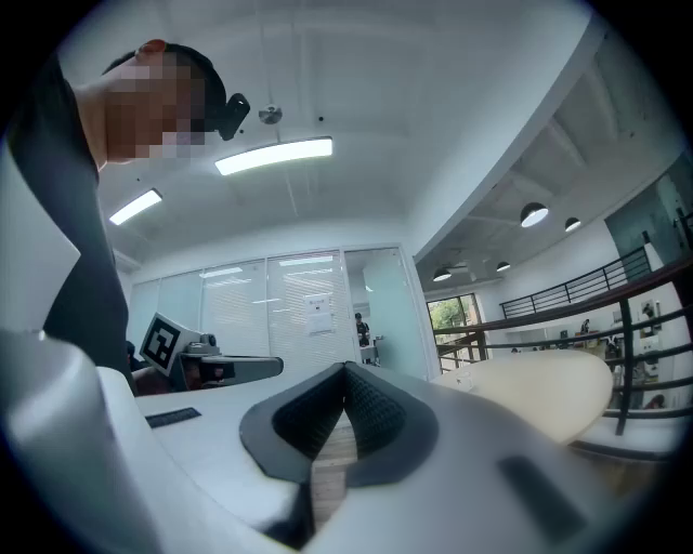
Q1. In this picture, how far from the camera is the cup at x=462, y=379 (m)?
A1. It's about 0.65 metres away.

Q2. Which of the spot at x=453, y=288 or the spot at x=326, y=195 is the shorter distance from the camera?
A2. The spot at x=326, y=195, by the look of it.

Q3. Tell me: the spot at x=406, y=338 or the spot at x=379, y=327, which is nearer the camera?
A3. The spot at x=406, y=338 is closer to the camera.

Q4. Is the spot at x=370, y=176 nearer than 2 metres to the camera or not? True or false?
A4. false

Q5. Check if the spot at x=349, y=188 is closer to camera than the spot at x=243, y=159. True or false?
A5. false

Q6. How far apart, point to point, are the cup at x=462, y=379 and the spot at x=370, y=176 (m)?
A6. Somewhere around 2.93 metres.

